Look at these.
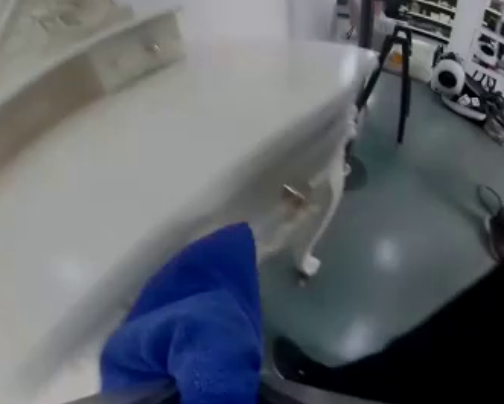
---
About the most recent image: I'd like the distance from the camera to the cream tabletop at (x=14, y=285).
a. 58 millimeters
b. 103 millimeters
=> b.
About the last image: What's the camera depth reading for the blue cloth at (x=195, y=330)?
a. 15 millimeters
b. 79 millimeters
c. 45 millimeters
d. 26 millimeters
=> b.
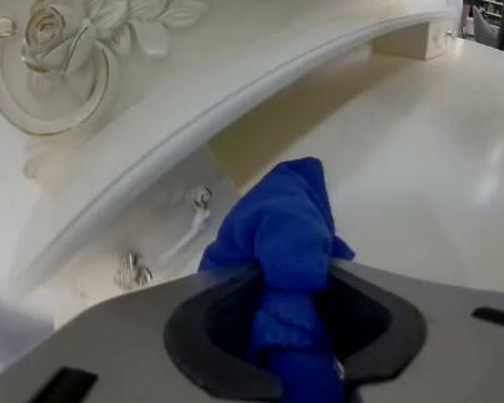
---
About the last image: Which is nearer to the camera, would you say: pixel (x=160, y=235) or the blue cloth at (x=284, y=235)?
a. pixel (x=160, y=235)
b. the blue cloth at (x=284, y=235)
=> b.
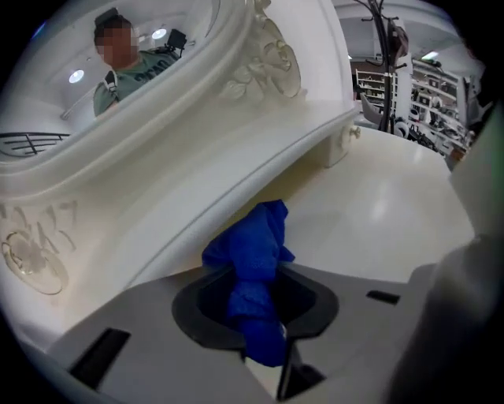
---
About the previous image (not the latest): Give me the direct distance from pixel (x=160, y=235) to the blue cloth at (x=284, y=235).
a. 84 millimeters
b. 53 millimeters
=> a.
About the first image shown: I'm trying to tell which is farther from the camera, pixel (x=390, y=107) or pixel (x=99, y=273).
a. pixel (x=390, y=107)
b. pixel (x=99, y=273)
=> a.
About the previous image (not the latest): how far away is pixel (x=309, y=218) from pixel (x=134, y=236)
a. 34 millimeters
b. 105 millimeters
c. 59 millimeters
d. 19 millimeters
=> b.
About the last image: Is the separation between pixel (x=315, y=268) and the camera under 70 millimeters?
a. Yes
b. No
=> b.
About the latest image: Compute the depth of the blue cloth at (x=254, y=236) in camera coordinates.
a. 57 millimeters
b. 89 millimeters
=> b.
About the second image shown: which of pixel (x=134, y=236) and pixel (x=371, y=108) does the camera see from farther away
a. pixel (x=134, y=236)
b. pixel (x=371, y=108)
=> b.
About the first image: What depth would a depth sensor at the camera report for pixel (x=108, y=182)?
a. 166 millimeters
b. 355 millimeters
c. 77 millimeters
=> a.
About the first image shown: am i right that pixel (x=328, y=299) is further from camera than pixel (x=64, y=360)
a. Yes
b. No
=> a.
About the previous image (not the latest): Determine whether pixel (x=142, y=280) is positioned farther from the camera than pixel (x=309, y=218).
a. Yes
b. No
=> a.
